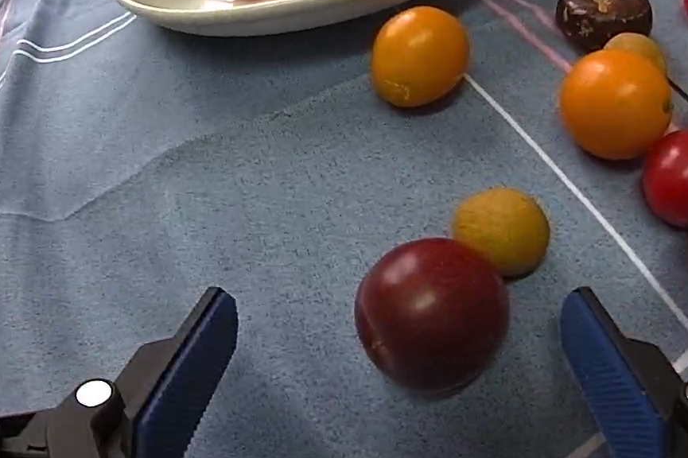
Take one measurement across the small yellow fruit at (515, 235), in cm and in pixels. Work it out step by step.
True size ~ 2.8 cm
Endpoints: (467, 197), (544, 258)
Size in the image = sqrt((544 - 467)**2 + (258 - 197)**2) = 98 px
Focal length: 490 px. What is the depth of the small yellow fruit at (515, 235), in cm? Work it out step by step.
Depth = focal length * true size / size in the image = 490 * 2.8 / 98 = 14.0 cm
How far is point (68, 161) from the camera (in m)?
0.187
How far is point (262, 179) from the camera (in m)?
0.171
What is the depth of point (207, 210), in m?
0.164
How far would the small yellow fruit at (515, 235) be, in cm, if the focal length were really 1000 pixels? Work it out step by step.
Depth = focal length * true size / size in the image = 1000 * 2.8 / 98 = 28.6 cm
